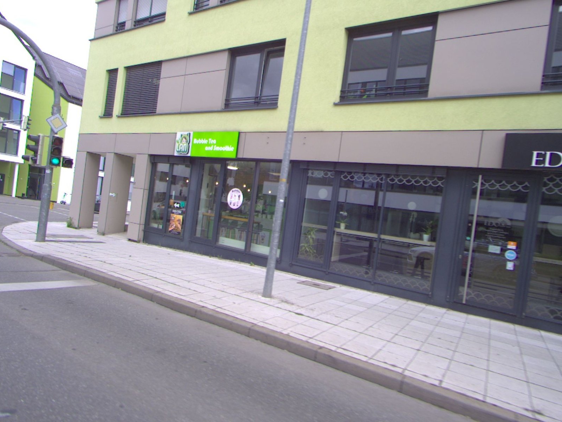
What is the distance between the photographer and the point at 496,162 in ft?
22.5

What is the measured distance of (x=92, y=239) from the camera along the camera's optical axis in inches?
485

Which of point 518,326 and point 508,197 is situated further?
point 508,197

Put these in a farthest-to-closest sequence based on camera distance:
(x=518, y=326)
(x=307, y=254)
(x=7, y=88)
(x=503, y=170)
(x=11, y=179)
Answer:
(x=11, y=179)
(x=7, y=88)
(x=307, y=254)
(x=503, y=170)
(x=518, y=326)

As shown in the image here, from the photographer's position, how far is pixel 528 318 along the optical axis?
656cm

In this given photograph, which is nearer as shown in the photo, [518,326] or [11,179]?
[518,326]

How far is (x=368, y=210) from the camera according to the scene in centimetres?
1337

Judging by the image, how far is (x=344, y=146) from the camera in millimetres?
8695

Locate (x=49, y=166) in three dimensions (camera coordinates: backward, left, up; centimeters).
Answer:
(-3743, 2466, 451)

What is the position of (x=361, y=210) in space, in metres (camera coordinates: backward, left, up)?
(-13.64, -3.19, 0.01)

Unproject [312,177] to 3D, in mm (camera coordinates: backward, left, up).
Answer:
(-10364, -954, 954)

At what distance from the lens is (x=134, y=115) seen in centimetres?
1334

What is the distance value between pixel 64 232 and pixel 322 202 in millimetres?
9746

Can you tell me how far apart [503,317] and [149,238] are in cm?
1111

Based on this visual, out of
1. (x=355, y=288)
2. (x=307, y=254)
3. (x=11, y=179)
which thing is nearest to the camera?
(x=355, y=288)

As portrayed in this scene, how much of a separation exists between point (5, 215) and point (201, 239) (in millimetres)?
12101

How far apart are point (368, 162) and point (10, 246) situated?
9302 millimetres

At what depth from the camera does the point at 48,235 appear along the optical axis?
38.7ft

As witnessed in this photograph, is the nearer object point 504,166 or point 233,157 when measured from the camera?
point 504,166

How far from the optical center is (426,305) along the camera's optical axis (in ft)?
24.7

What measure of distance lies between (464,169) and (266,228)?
6751mm

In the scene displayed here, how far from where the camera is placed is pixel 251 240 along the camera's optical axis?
405 inches

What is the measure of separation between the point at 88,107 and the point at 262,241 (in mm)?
9765
